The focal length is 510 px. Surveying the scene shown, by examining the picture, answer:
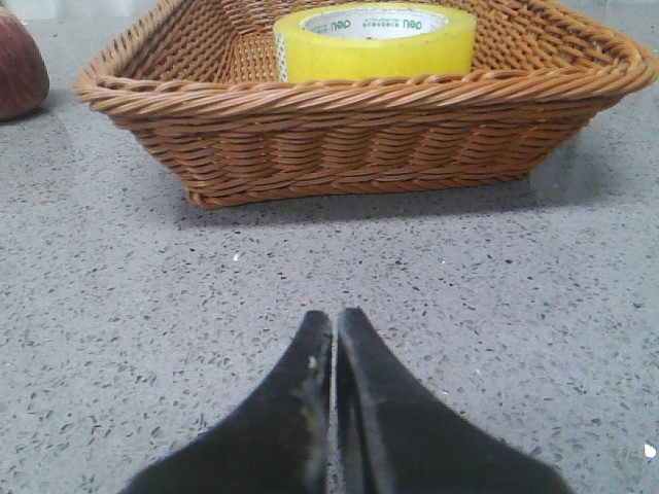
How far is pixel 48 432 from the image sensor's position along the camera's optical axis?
15.2 cm

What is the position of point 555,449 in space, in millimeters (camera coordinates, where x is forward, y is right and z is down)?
(143, 63, 62)

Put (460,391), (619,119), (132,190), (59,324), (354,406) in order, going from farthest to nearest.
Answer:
(619,119)
(132,190)
(59,324)
(460,391)
(354,406)

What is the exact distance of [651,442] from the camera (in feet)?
0.472

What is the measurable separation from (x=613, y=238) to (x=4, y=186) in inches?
11.91

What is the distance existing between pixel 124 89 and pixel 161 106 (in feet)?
0.061

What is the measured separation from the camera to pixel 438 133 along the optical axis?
0.217 metres

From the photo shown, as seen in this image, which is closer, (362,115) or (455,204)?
(362,115)

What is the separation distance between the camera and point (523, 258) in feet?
0.694

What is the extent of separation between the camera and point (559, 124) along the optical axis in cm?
22.0

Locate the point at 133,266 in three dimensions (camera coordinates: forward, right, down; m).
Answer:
(0.216, -0.083, 0.017)

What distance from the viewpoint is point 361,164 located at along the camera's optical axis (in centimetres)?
23.2

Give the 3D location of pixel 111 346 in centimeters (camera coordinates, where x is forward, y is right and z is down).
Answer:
(17.9, -7.6, 4.2)

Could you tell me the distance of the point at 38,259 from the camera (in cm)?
22.1

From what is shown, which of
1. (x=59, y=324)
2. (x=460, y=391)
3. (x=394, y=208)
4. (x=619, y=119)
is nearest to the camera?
(x=460, y=391)

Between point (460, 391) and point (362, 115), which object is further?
point (362, 115)

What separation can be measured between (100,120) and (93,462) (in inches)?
10.18

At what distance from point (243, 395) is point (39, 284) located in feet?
0.348

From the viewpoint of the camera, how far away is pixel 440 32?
25.4cm

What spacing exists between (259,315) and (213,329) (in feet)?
0.057

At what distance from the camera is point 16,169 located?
11.46 inches

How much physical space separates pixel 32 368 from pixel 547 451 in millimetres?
164

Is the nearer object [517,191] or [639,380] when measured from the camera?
[639,380]
